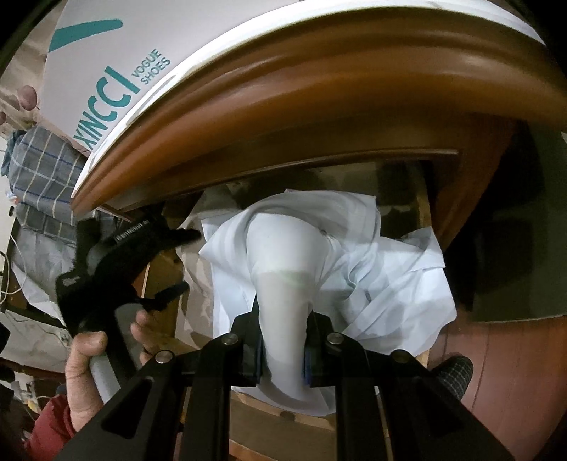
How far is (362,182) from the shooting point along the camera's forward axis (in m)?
0.257

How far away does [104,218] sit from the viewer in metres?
0.703

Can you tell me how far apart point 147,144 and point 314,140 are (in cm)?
8.0

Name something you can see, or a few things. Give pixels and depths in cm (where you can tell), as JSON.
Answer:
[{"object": "white shoe box", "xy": [149, 57]}, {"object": "open wooden drawer", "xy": [423, 211], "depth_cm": 14.8}]

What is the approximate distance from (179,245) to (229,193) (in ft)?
0.361

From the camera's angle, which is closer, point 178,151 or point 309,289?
point 178,151

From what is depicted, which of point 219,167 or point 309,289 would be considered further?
point 219,167

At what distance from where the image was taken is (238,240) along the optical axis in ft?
0.372

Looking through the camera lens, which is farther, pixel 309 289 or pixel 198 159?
pixel 198 159

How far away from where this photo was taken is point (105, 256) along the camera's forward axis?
5.21 inches

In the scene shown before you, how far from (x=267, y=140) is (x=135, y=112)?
0.070 meters

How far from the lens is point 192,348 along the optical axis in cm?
28.9

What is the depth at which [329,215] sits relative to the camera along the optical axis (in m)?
0.116

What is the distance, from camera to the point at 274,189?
0.311 metres

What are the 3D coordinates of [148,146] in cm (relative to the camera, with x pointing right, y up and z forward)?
(-5.8, 4.1, 7.6)

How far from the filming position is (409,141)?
89 mm

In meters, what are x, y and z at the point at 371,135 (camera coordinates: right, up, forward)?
(0.044, 0.052, 0.092)

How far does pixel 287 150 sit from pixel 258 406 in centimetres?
20.5
